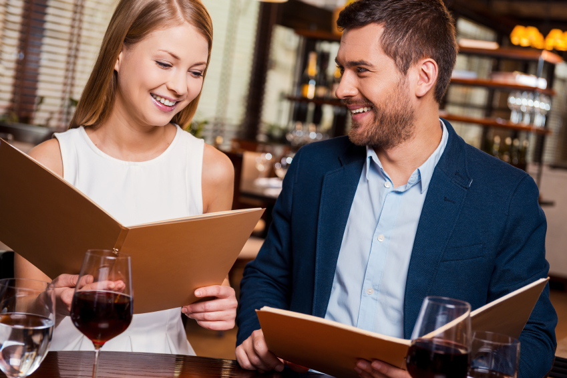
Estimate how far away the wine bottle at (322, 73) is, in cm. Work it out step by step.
Endpoints: (322, 50), (322, 97)
True span: about 31.6 cm
Apparent span = 97 - 50 = 47 px
Focal length: about 970 px
Distance = focal length * true span / apparent span = 970 * 31.6 / 47 = 652.2 cm
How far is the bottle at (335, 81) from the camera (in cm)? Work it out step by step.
Endpoints: (338, 67), (332, 97)
True span: about 20.7 cm
Apparent span = sqrt((338 - 332)^2 + (97 - 67)^2) = 31 px
Distance = focal length * true span / apparent span = 970 * 20.7 / 31 = 647.7 cm
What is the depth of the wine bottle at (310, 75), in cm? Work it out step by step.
Endpoints: (312, 51), (307, 98)
True span: about 32.2 cm
Apparent span = sqrt((312 - 307)^2 + (98 - 51)^2) = 47 px
Distance = focal length * true span / apparent span = 970 * 32.2 / 47 = 664.6 cm
